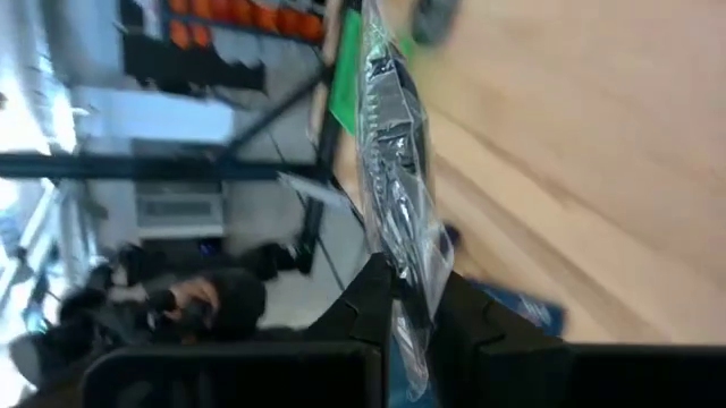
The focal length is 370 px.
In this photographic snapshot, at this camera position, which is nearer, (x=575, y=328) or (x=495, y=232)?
(x=575, y=328)

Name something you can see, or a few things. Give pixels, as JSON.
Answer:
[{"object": "crinkled wrapper", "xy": [397, 215]}]

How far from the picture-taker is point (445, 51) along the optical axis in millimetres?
433

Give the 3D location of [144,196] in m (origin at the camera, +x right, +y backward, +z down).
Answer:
(-2.915, -4.819, -0.134)

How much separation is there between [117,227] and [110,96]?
5.252 feet

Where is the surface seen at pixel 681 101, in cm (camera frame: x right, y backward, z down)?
(20.0, -22.9, -6.7)

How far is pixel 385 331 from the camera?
0.063 metres

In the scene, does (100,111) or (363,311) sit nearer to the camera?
(363,311)

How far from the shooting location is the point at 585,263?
0.940 ft

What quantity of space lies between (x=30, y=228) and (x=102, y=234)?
0.937m

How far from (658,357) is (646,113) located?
27.9 centimetres

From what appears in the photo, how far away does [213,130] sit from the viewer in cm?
449.7

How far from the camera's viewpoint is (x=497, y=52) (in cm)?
36.1

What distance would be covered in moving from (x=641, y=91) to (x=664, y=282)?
0.130m

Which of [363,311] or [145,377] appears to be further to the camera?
[363,311]

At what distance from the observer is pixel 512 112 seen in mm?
347

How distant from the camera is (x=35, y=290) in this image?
3611 mm

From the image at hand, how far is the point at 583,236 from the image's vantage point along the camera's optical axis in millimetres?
288
